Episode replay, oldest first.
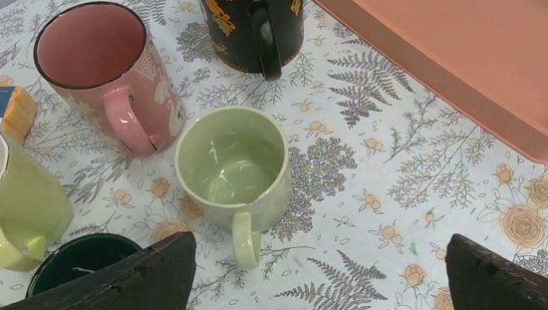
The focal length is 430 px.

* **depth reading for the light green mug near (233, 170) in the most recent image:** 421 mm.
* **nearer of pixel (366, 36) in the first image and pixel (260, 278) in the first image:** Pixel (260, 278) in the first image.
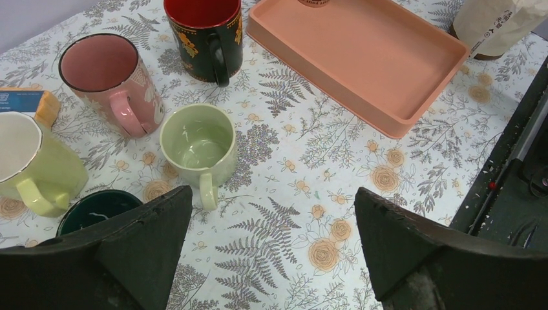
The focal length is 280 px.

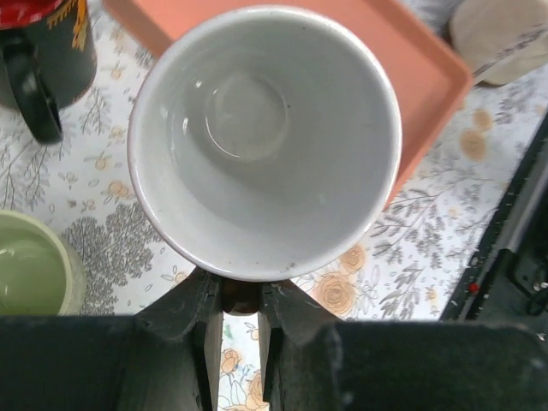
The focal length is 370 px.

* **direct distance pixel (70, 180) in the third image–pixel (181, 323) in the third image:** 273 mm.
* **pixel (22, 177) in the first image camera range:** 335 mm.
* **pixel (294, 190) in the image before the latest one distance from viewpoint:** 394 mm.
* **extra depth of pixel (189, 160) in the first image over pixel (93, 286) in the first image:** 257 mm.
